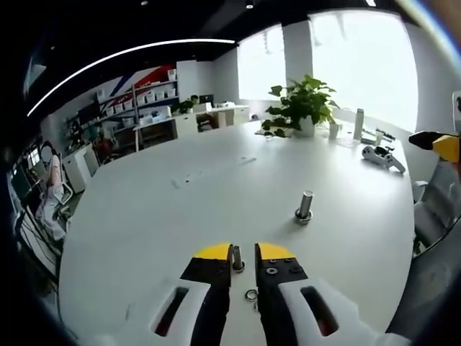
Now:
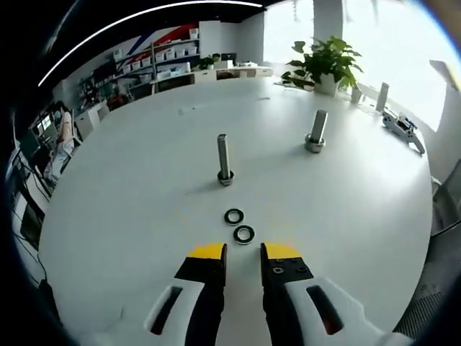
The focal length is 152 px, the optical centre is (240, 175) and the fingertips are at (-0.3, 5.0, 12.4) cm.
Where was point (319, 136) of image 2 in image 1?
[307, 212]
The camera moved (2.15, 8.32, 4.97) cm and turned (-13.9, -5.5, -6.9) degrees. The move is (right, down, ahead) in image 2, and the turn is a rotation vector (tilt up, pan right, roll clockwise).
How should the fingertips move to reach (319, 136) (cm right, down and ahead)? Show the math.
In image 1: (307, 212)
Lens distortion: too large to triangulate
Depth by eye ~ 21.8 cm
Right of the camera ~ 12.8 cm
Down from the camera ~ -6.3 cm
From the fingertips = (right, down, depth) - fingertips = (12.8, -6.3, 21.8) - (-0.3, 5.0, 12.4) = (13.1, -11.3, 9.4) cm
Between the fingers? no
